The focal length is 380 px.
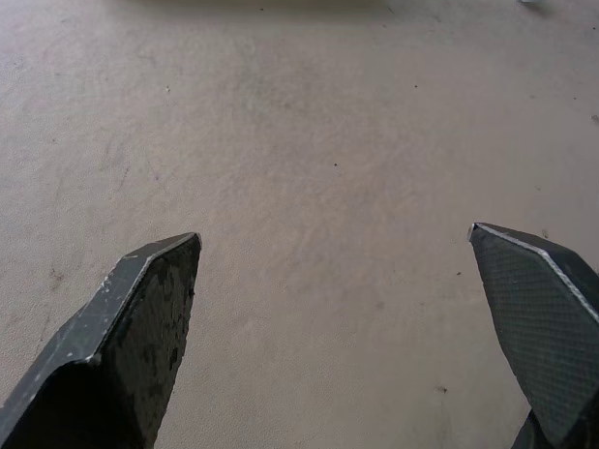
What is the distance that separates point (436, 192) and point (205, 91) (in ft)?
0.39

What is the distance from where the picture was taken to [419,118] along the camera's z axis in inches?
7.94

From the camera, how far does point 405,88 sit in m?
0.21

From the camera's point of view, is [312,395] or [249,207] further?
[249,207]

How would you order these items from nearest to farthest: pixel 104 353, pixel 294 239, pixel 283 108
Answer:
pixel 104 353
pixel 294 239
pixel 283 108

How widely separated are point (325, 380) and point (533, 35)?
0.30m

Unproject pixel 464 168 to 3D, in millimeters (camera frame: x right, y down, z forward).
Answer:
(82, -28, 188)

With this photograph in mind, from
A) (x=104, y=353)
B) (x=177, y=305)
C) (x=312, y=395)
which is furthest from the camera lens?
(x=312, y=395)

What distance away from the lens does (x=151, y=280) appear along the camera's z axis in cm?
7.2

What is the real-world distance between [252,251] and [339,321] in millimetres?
39

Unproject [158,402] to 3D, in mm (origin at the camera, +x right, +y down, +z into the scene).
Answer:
(-27, 34, 71)

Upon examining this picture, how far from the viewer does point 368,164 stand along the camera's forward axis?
0.18 metres

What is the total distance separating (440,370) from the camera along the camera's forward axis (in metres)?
0.13

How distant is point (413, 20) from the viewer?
0.26 meters

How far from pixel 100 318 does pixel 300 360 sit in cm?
7.3

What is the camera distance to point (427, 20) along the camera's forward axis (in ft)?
0.85

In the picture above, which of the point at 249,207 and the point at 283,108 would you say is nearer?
the point at 249,207

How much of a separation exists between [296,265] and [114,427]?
8.4cm

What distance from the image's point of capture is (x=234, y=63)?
0.635 feet

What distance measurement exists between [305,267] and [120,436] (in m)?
0.09

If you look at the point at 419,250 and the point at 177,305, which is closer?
the point at 177,305

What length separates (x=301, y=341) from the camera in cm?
12.4

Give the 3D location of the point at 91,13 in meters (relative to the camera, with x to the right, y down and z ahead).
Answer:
(-0.106, -0.108, 0.192)
